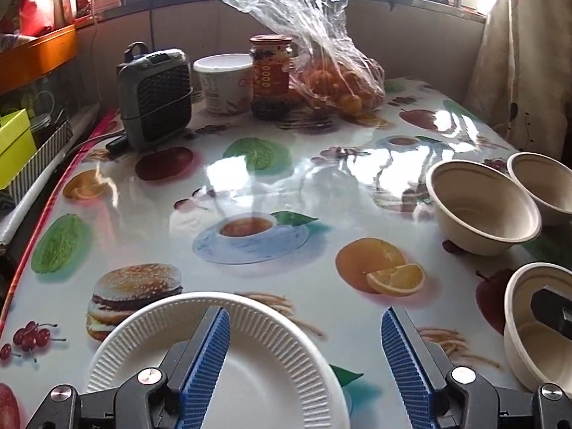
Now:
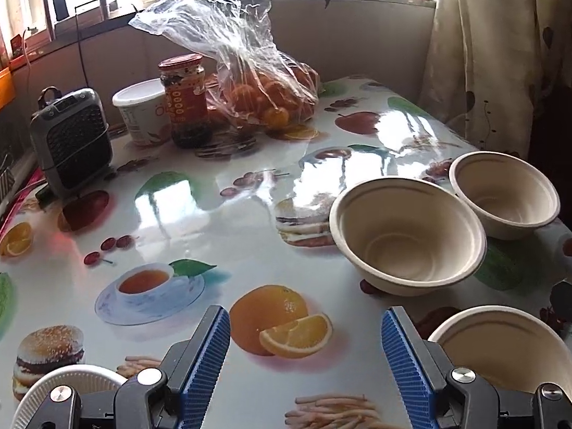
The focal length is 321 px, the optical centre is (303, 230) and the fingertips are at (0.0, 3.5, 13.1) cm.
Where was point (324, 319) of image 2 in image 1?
[419, 268]
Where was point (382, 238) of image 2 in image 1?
[457, 211]
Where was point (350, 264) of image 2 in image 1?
[436, 227]
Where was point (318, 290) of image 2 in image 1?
[410, 245]
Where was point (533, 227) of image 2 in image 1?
out of view
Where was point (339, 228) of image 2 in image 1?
[435, 193]
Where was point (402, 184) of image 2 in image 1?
[473, 168]
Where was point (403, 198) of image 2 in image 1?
[475, 179]
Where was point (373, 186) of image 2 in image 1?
[452, 166]
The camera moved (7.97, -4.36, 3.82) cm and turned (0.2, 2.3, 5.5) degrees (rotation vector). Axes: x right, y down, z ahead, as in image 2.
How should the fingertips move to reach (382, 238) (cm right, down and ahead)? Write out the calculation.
In image 1: (457, 211)
Lens distortion: too large to triangulate
Depth ≈ 29.5 cm
Right of the camera ≈ 7.4 cm
Down from the camera ≈ 0.8 cm
From the fingertips = (right, down, depth) - fingertips = (7.4, 0.8, 29.5) - (0.0, 3.5, 13.1) = (7.4, -2.7, 16.4) cm
Would closing now pinch that exact spot? no
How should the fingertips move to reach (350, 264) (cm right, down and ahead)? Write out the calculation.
In image 1: (436, 227)
Lens distortion: too large to triangulate
Depth ≈ 28.1 cm
Right of the camera = (x - centre x) · depth / focal length = (350 - 303) · 28.1 / 321 = 4.1 cm
Down from the camera = (y - centre y) · depth / focal length = (264 - 230) · 28.1 / 321 = 3.0 cm
From the fingertips = (right, down, depth) - fingertips = (4.1, 3.0, 28.1) - (0.0, 3.5, 13.1) = (4.1, -0.5, 15.0) cm
Would closing now pinch that exact spot? no
